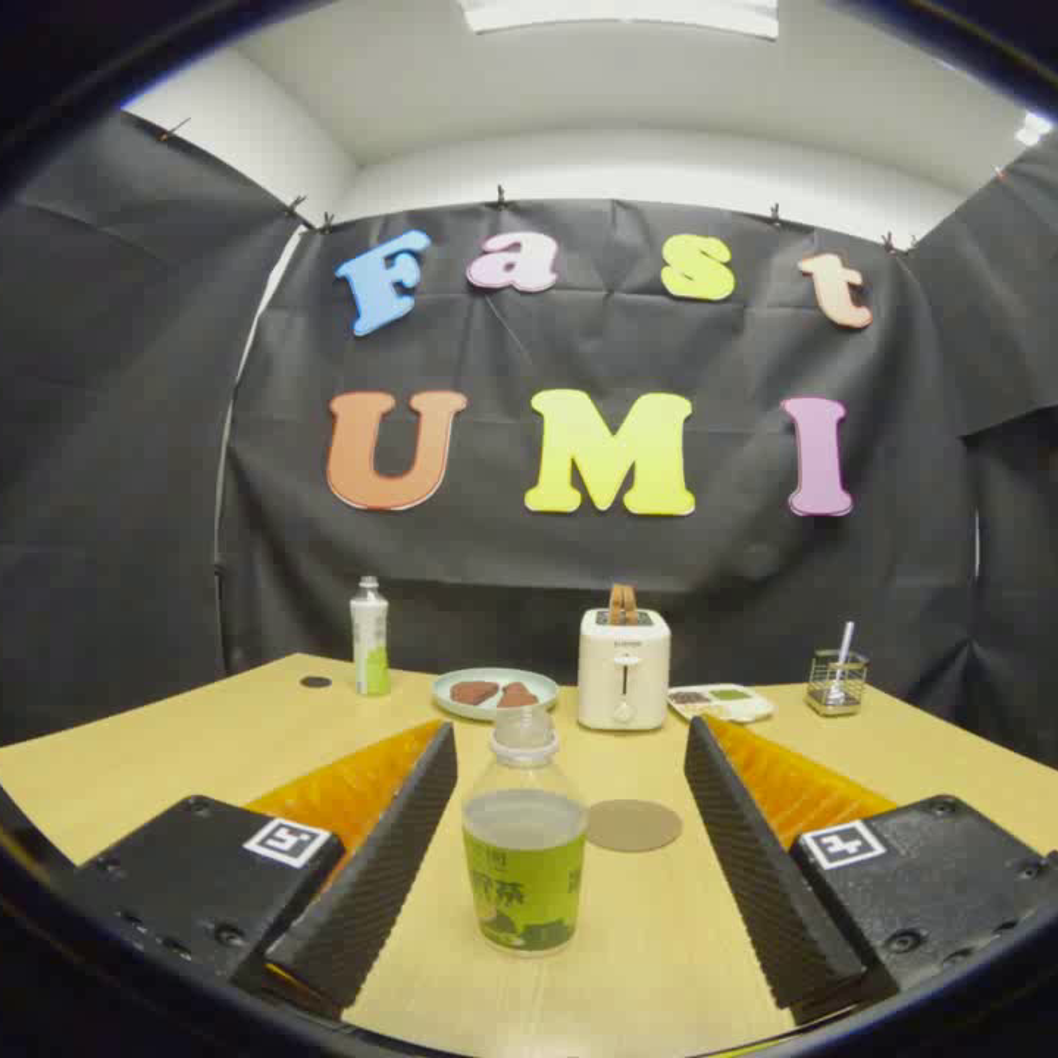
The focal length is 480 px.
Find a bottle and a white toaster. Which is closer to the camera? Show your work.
Bottle: at (523, 836), depth ≈ 15.8 cm
White toaster: at (623, 667), depth ≈ 58.3 cm
Compare the depths: 15.8 < 58.3
Closer to the camera: bottle
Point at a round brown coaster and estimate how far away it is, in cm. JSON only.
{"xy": [632, 823], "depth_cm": 35.0}
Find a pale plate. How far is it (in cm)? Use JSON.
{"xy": [453, 692], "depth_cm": 66.7}
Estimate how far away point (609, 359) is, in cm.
89.7
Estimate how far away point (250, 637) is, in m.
0.821
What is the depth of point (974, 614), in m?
0.819
